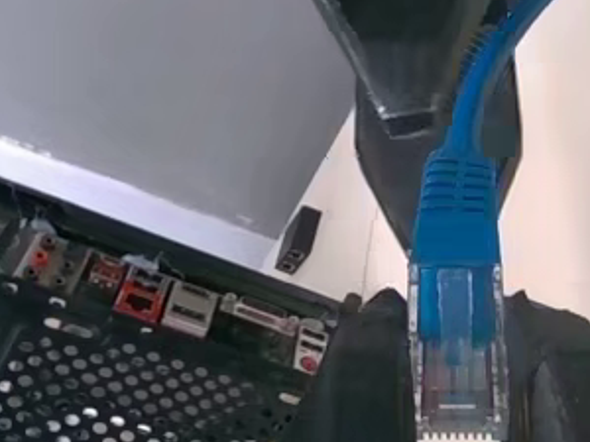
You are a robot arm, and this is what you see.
**Question:** The point at <455, 126> to the point at <569, 429>, how far?
(a) 0.5 inches
(b) 2.0 inches
(c) 1.0 inches
**Answer:** b

**Question:** The point at <290, 236> to the point at <231, 356>, how far?
(a) 51.9 inches
(b) 12.0 inches
(c) 25.0 inches
(d) 5.8 inches
**Answer:** b

**Question:** The point at <351, 368> to the point at <73, 303>, how far?
(a) 18.2 inches
(b) 10.9 inches
**Answer:** b

**Question:** depth from camera for the point at <73, 303>
(a) 118.5 inches
(b) 57.0 inches
(c) 13.2 inches
(d) 27.4 inches
**Answer:** c

**Question:** Does the camera see the point at <455, 126> from a shorter distance than the point at <569, 429>?
(a) No
(b) Yes
**Answer:** a

